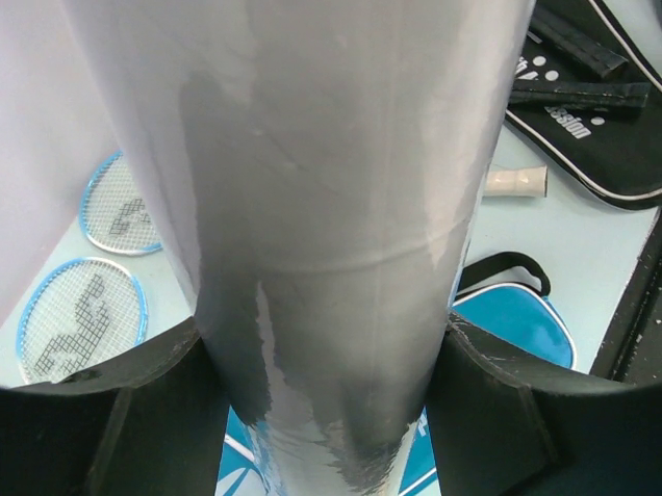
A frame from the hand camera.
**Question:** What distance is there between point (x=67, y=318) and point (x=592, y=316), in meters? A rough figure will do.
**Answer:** 0.63 m

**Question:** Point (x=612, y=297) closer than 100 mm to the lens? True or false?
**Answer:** False

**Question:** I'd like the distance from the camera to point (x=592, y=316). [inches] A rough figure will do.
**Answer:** 14 in

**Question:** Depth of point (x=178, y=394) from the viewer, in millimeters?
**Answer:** 84 mm

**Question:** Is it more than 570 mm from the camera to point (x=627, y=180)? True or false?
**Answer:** False

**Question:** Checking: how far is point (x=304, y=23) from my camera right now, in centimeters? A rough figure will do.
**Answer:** 4 cm

